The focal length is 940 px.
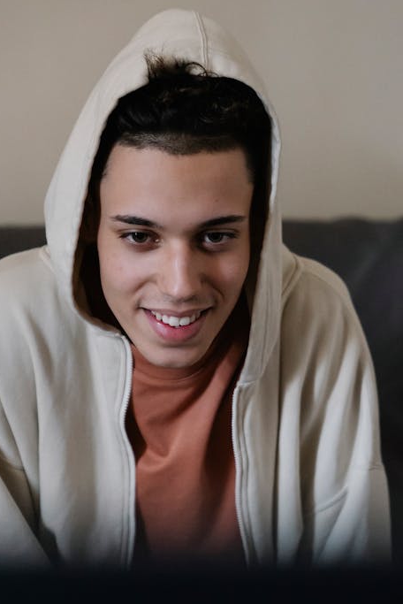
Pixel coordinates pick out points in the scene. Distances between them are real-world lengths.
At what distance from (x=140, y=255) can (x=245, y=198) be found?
0.14 metres

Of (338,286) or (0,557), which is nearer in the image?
(0,557)

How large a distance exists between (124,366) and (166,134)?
1.10 feet

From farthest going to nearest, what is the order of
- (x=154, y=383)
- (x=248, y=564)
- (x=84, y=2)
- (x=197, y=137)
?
(x=84, y=2)
(x=154, y=383)
(x=197, y=137)
(x=248, y=564)

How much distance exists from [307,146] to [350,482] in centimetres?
89

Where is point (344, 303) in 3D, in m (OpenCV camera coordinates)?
(0.21, 0.00, 1.36)

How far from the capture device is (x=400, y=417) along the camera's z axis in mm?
1816

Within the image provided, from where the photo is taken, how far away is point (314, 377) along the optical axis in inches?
52.3

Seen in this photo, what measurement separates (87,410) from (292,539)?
0.34 meters

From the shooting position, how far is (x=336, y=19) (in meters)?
1.92

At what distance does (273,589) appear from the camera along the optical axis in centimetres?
28

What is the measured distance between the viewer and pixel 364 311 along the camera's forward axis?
180 cm

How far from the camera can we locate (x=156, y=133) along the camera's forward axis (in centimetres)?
108

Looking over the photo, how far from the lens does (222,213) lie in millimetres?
1088

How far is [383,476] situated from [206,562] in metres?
1.10

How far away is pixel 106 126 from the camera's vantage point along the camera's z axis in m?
1.11

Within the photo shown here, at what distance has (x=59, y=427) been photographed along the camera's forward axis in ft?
4.18

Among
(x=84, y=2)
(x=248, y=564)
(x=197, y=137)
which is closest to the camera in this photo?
(x=248, y=564)

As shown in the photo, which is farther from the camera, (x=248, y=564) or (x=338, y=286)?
(x=338, y=286)

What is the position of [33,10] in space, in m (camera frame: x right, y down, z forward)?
(-0.33, -0.57, 1.83)

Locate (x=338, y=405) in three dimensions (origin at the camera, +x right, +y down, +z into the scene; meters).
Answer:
(0.19, 0.15, 1.33)

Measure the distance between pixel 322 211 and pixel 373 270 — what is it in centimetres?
30

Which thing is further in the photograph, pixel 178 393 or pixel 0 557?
pixel 178 393
